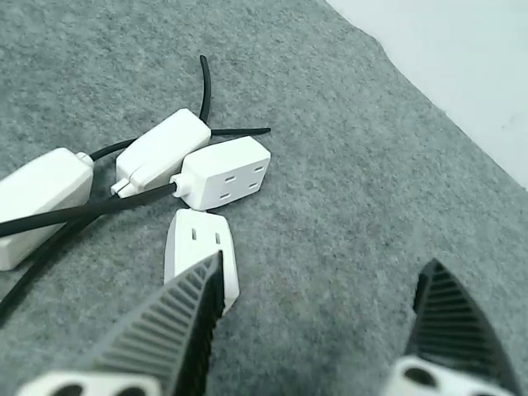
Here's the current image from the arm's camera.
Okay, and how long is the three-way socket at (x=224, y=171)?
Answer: 53mm.
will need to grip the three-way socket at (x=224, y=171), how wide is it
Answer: 32mm.
